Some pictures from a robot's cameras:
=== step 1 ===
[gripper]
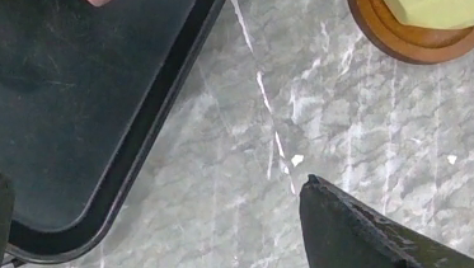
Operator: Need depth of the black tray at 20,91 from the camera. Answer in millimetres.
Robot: 318 millimetres
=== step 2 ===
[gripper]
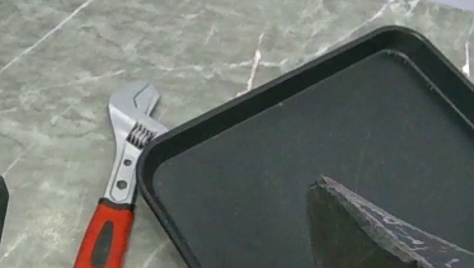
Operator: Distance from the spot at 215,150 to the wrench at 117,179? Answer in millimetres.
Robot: 93 millimetres
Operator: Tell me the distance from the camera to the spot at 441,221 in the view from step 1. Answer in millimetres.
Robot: 389 millimetres
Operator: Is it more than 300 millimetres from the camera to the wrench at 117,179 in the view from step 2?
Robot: yes
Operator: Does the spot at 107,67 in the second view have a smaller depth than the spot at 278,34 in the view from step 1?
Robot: no
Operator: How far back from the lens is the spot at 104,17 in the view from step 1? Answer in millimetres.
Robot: 335 millimetres
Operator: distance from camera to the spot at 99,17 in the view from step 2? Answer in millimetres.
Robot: 545 millimetres
